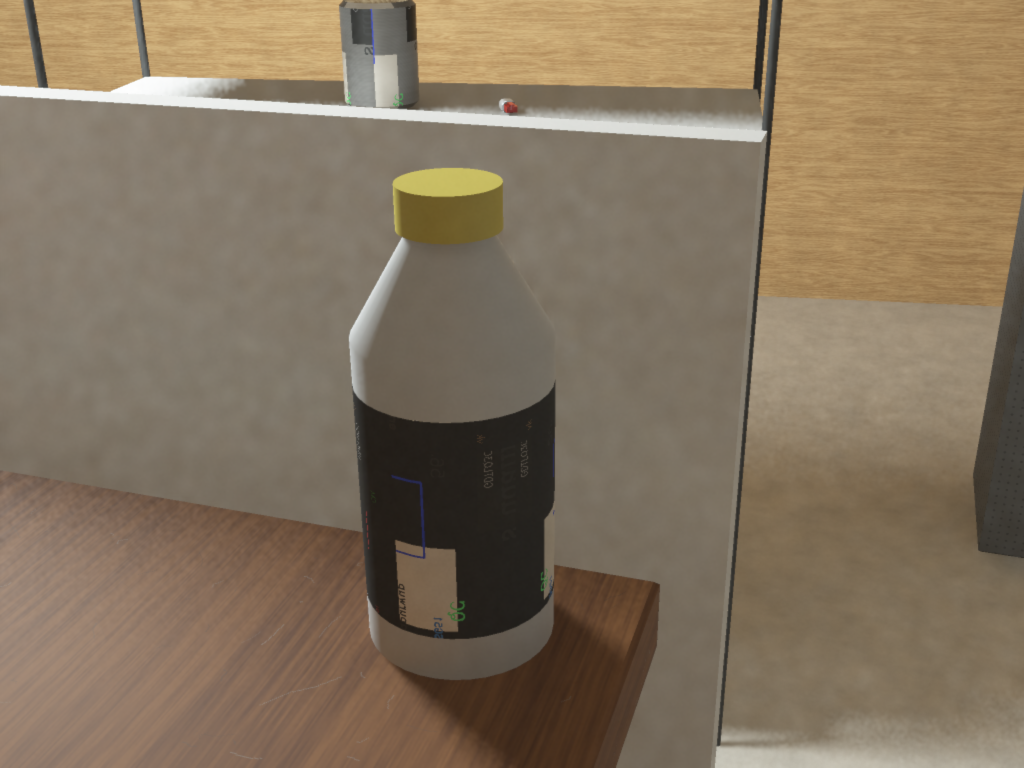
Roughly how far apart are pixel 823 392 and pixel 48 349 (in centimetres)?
202.8

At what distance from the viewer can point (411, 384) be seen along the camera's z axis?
0.32 m

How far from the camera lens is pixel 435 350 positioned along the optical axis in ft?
1.02

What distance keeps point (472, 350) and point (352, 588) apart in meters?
0.12

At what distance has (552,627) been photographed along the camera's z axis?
37.6 centimetres

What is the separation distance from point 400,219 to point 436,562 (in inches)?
3.86

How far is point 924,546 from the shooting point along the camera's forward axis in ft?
6.20

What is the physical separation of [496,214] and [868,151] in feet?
8.63

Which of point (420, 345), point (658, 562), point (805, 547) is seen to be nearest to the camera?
point (420, 345)

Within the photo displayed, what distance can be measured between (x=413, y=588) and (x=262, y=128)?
9.84 inches

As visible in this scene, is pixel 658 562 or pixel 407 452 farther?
pixel 658 562

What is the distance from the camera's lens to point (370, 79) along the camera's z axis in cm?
126.1

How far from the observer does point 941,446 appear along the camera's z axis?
2203 millimetres

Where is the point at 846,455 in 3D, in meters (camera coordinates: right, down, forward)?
(0.619, 0.132, 2.173)

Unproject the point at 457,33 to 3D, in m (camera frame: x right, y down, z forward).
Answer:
(-0.129, -0.832, 2.789)

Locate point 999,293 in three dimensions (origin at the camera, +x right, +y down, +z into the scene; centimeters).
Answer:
(118.3, -22.0, 285.0)

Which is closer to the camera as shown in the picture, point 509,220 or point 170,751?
point 170,751

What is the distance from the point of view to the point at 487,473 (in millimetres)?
326

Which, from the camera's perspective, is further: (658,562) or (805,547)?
(805,547)

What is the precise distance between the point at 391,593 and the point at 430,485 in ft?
0.14

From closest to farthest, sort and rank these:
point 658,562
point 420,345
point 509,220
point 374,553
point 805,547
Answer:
point 420,345, point 374,553, point 509,220, point 658,562, point 805,547

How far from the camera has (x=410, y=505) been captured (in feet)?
1.09

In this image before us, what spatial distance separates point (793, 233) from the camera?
112.82 inches
